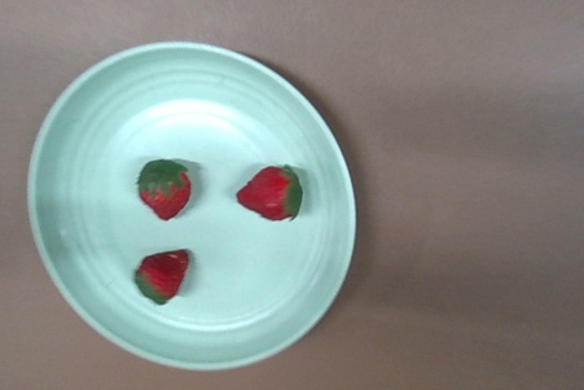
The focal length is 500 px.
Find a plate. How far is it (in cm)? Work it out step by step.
Position in the image: (84, 119)
Edge pixels: (29, 206), (355, 206)
Span in pixels = 355 - 29 = 326 px
True span: about 19.7 cm
Distance from the camera = focal length * true span / span in pixels = 500 * 19.7 / 326 = 30.2 cm
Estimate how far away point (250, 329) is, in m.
0.325
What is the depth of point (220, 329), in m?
0.331
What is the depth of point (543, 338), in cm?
30.8
